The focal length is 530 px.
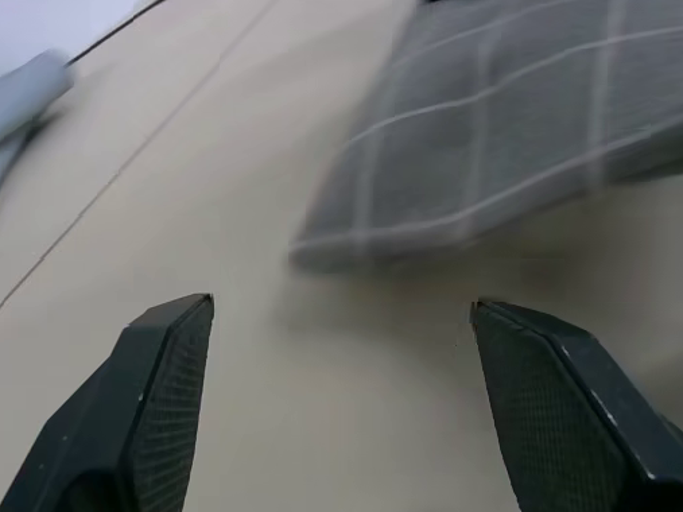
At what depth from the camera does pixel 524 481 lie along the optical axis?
0.265 feet

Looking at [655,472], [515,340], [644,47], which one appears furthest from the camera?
[644,47]

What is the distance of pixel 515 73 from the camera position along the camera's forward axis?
6.25 inches

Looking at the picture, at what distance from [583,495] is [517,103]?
0.113m

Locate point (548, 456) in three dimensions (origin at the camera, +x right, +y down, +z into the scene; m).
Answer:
(0.029, 0.028, 0.074)

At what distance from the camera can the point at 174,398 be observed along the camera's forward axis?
7.2 centimetres

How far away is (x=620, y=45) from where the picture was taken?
0.463 ft

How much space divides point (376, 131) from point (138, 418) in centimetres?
14.1

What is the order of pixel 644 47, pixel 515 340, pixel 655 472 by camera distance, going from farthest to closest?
pixel 644 47, pixel 515 340, pixel 655 472

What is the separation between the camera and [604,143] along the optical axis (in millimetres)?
124

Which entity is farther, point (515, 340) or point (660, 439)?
point (515, 340)

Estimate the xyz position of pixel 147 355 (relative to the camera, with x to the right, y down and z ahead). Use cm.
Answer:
(-2.6, 1.3, 6.9)

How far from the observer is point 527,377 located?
81mm

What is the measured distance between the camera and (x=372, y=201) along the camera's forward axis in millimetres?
162

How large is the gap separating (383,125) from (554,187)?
0.229 ft

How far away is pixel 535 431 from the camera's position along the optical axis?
78 mm

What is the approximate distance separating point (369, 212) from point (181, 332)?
9.2 cm

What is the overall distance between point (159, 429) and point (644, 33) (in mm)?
146

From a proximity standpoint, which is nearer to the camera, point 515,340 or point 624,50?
point 515,340

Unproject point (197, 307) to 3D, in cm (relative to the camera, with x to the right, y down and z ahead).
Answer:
(-2.5, 0.9, 9.0)

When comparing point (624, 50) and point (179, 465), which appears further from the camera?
point (624, 50)

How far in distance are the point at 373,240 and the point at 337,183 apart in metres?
0.034

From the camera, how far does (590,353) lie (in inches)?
2.84
